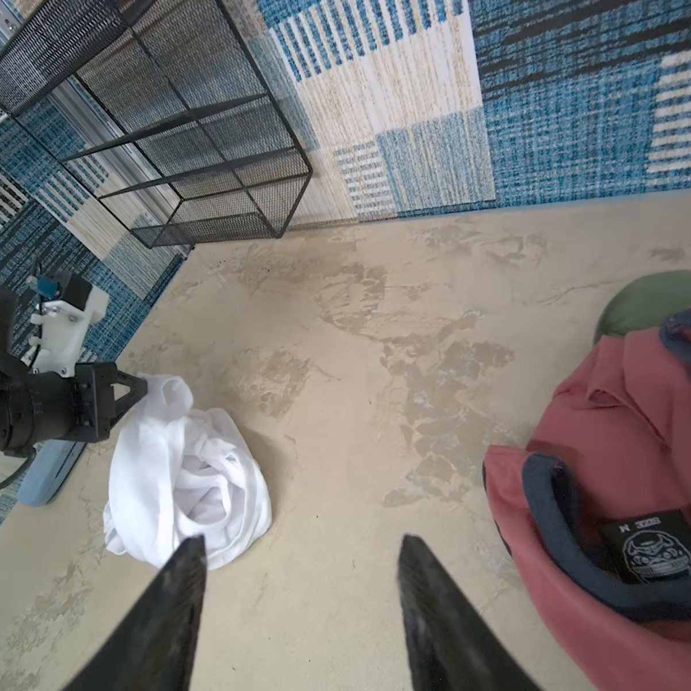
In which direction and by how much should the end effector translate sideways to align with the black label at x=655, y=550? A rough figure will do. -> right 7 inches
How far left or right of the fingertips is the white cloth at x=187, y=485? A rough figure will do. -> left 4 inches
The white cloth at x=187, y=485: how far in front of the fingers, along the direction the hand points? A rough figure will do. -> 9 inches
